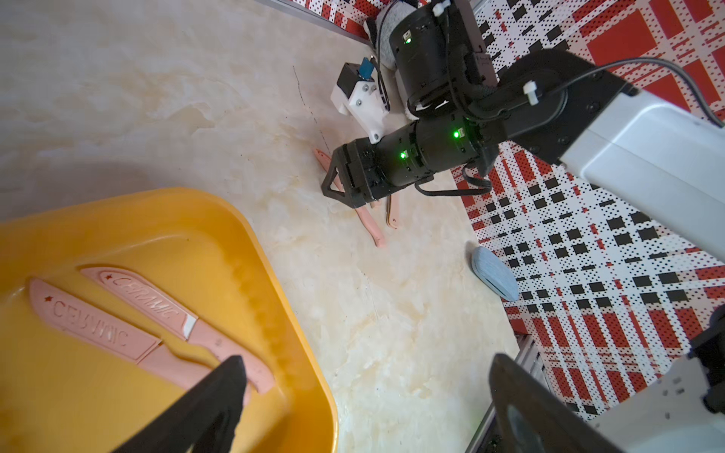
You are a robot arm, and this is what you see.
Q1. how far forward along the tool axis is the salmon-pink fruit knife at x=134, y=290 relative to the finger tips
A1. 9.7 cm more.

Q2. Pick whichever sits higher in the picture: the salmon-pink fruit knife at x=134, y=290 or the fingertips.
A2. In the picture, the salmon-pink fruit knife at x=134, y=290 appears higher than the fingertips.

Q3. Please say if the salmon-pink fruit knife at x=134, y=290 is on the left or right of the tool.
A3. Pretty sure it's left.

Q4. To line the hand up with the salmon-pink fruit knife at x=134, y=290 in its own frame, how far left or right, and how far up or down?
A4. Move the gripper 18.5 cm left and 4.8 cm down.

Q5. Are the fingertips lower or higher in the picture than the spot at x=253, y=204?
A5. The fingertips are lower in the picture.

